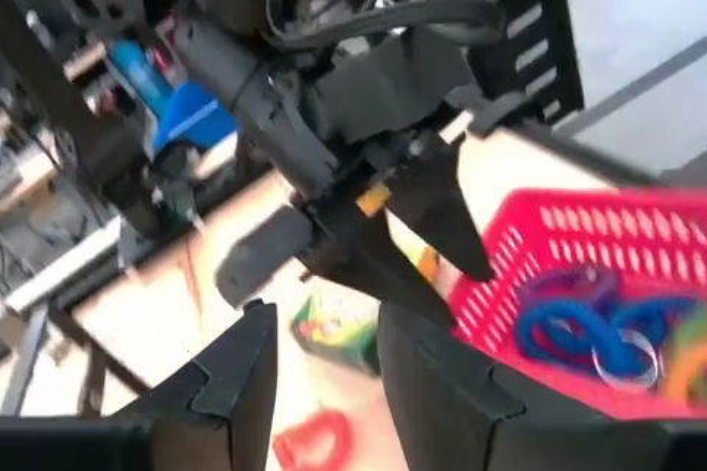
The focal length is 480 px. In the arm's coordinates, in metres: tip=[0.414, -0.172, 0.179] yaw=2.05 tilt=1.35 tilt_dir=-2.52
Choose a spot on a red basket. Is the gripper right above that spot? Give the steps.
Red basket: pixel (669, 235)
Going straight down, the gripper lands: below the image
Error right in the image ≈ 0.123 m
Error up in the image ≈ 0.111 m
Image right, in the arm's axes = (cos(yaw), sin(yaw)) = (cos(2.05), sin(2.05)) = (-0.461, 0.887)
Image up, in the arm's axes = (-sin(yaw), cos(yaw)) = (-0.887, -0.461)
Move = error right × image right + error up × image up = 0.123 × (-0.461, 0.887) + 0.111 × (-0.887, -0.461) = (-0.155, 0.058) m
Target = tip + move = (0.414, -0.172) + (-0.155, 0.058) = (0.259, -0.114) m
Length of the move = √((-0.155)² + 0.058²) = 0.165 m
Lined up (within 0.02 m)? 0.165 ≥ 0.02, so no
